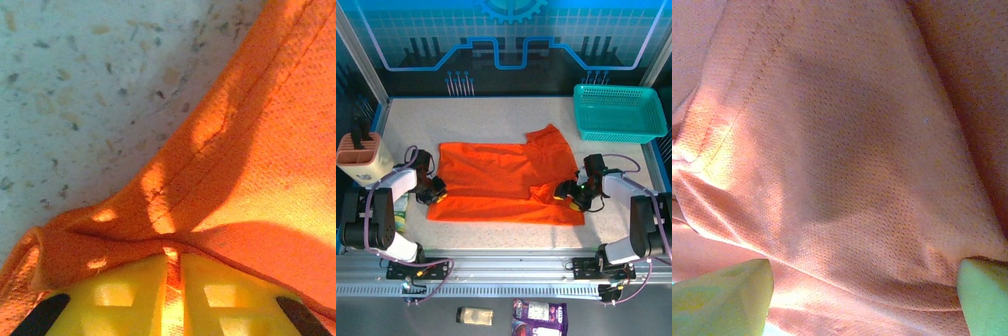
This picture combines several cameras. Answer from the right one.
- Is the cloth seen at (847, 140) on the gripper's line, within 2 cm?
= No
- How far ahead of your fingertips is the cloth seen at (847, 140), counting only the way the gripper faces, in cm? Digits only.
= 1.5
